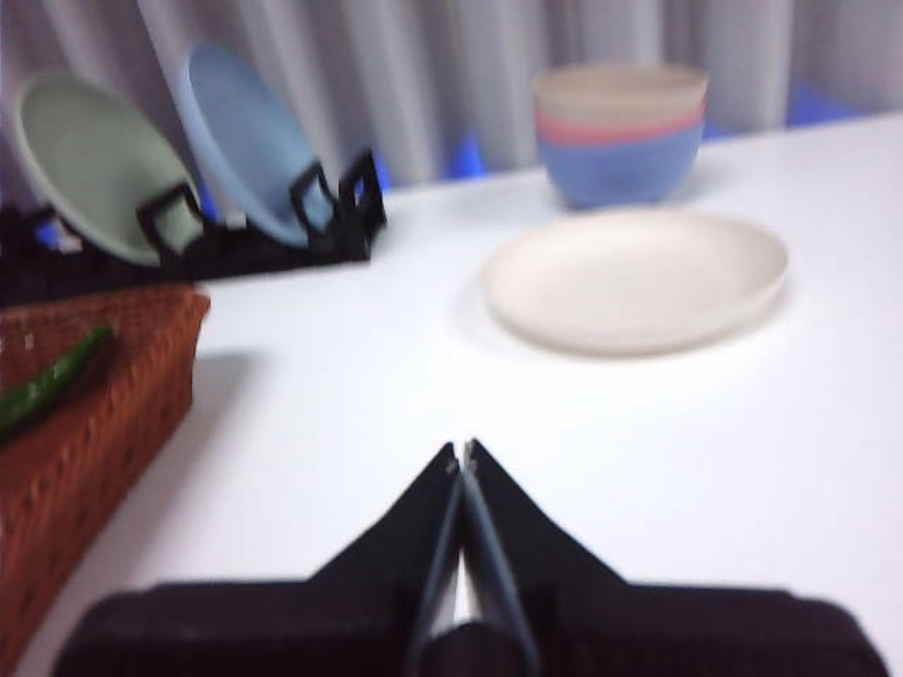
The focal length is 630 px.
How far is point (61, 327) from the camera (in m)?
0.411
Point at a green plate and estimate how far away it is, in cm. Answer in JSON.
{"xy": [86, 167], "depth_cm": 59.2}
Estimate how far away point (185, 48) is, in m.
0.718
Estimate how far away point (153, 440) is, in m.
0.354
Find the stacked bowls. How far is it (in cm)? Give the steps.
Location: (620, 134)
Edges: (536, 137), (701, 137)
Size in the image = 701 − 536 = 165 px
Actual size ≈ 14.1 cm
Depth = focal length × actual size / size in the image = 630 × 14.1 / 165 = 53.8 cm
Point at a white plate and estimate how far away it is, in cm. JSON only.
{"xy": [635, 275], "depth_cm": 46.4}
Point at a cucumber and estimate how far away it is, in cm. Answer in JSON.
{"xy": [54, 377], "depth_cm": 39.0}
